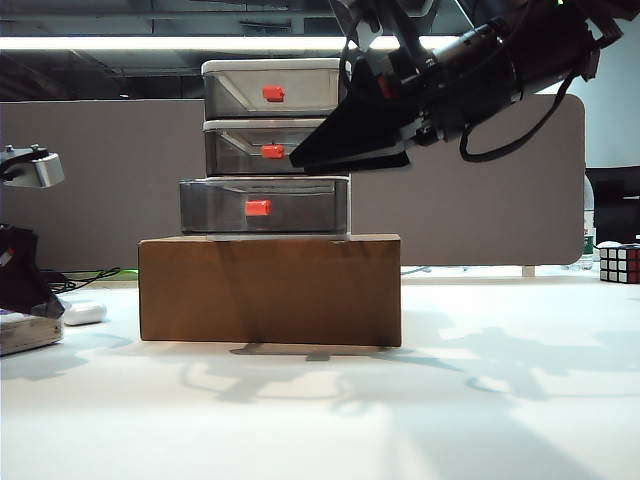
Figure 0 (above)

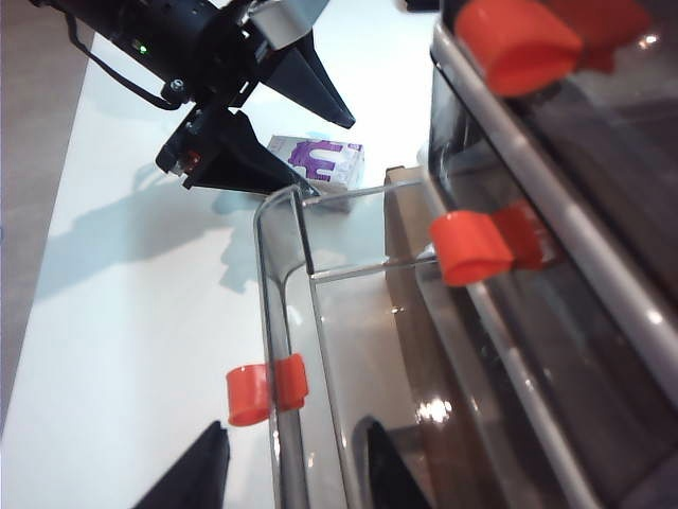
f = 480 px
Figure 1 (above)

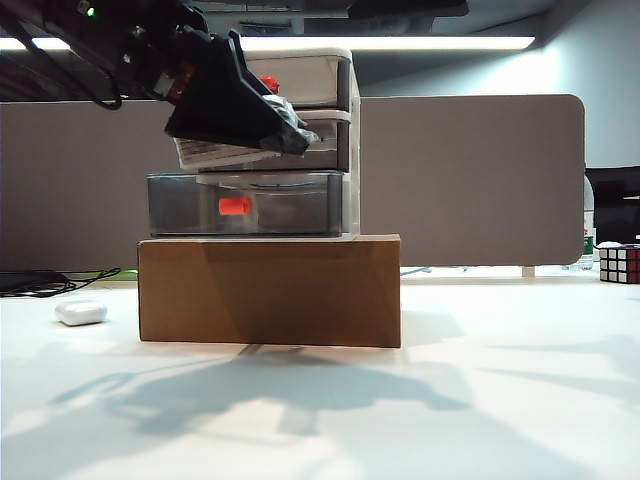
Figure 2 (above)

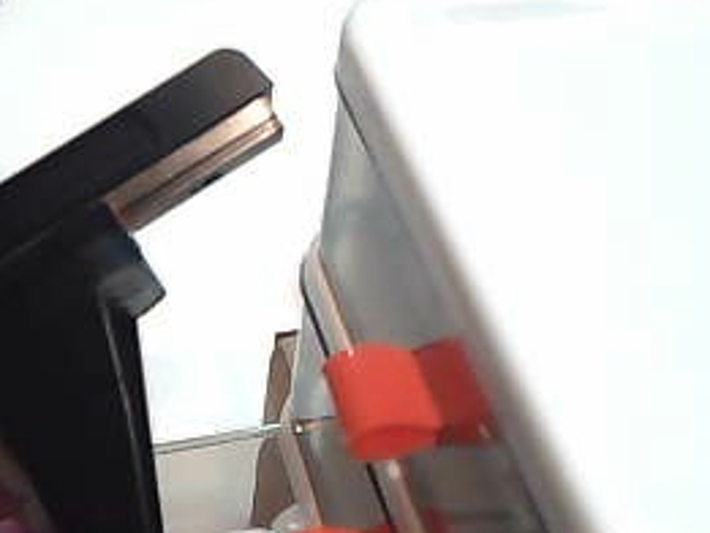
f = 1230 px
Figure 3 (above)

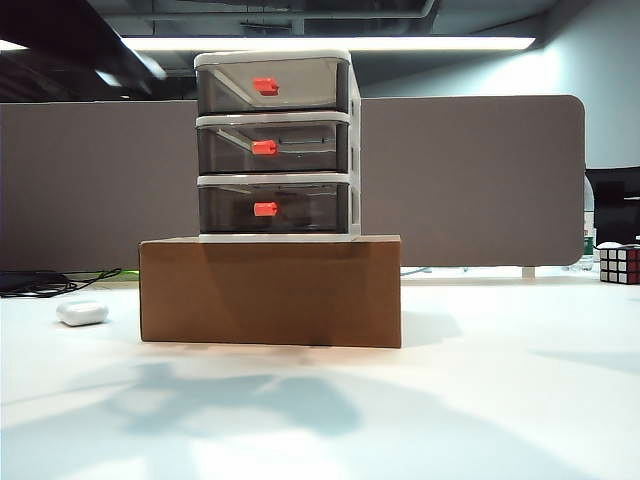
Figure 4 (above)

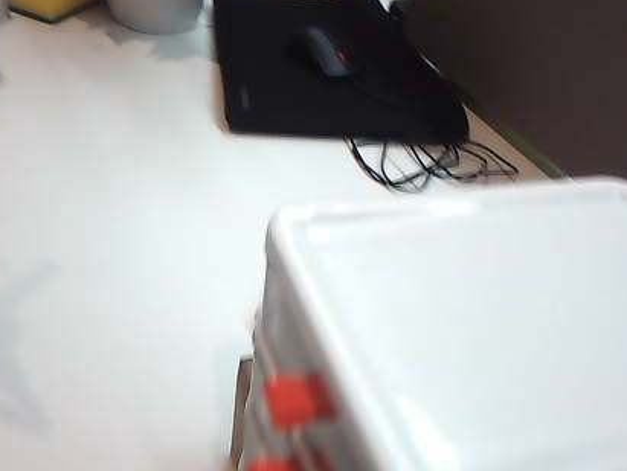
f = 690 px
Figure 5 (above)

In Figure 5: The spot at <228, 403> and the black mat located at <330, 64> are 50cm apart.
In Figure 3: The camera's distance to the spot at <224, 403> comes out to 46cm.
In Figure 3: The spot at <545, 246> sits 17cm from the camera.
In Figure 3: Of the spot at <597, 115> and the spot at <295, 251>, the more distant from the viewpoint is the spot at <295, 251>.
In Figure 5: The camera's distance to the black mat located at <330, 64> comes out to 85cm.
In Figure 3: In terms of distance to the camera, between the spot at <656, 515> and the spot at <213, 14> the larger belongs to the spot at <213, 14>.
